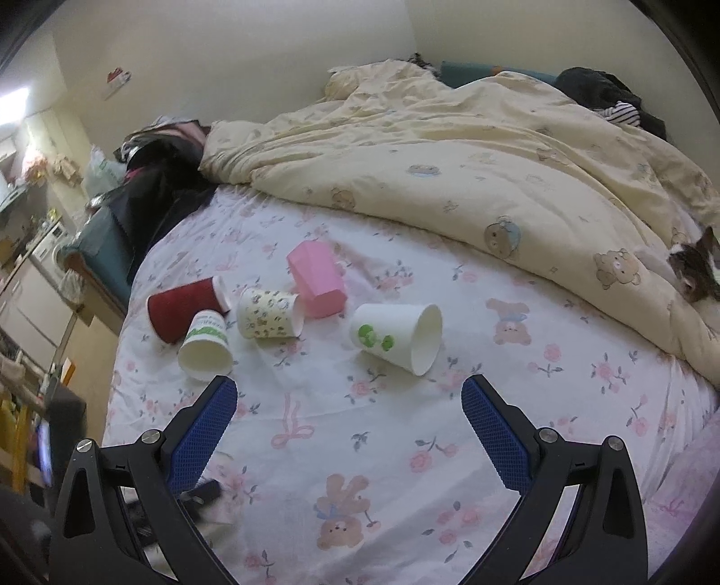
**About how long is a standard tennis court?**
A standard tennis court is about 23.8 metres long.

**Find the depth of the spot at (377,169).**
17.1 inches

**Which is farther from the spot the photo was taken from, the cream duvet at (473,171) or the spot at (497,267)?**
the cream duvet at (473,171)

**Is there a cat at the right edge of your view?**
Yes, there is

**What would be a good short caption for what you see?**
Cups lying on a floral bed

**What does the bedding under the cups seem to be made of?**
Fabric, probably cotton

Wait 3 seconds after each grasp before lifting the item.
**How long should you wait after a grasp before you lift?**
You should wait 3 seconds.

